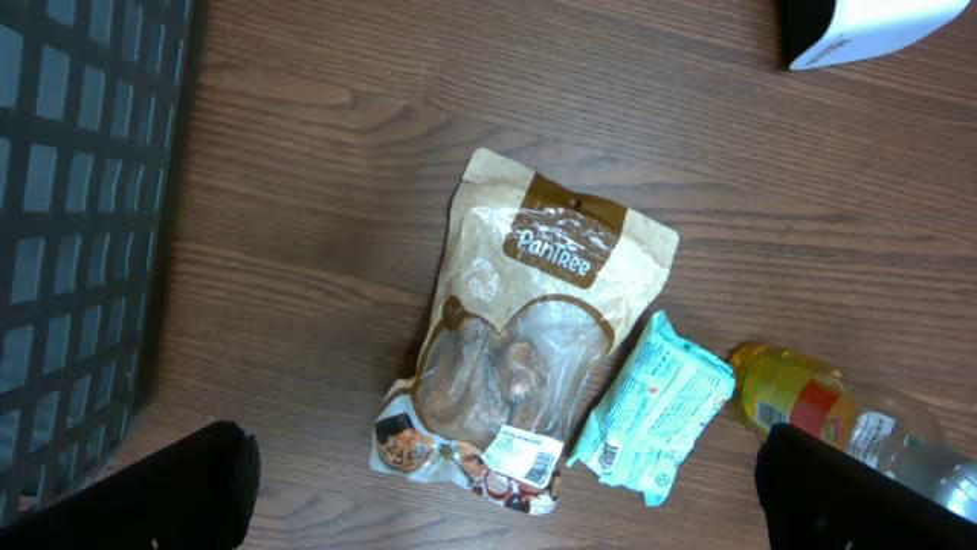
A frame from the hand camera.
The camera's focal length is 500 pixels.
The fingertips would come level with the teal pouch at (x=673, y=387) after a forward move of 199 mm.
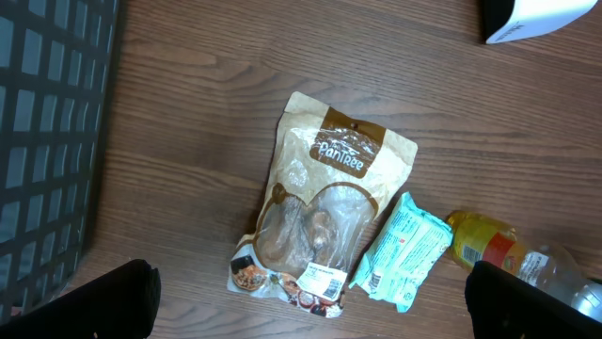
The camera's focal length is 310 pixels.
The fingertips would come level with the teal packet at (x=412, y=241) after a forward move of 197 mm.
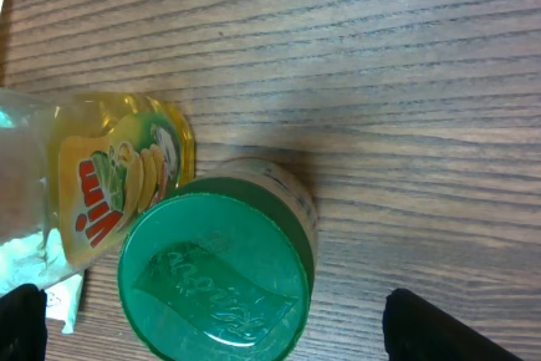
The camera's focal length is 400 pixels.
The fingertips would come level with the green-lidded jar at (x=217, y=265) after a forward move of 33 mm.
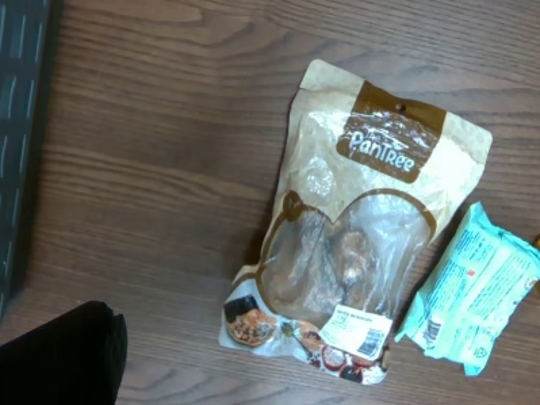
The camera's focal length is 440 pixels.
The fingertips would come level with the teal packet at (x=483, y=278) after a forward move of 196 mm.
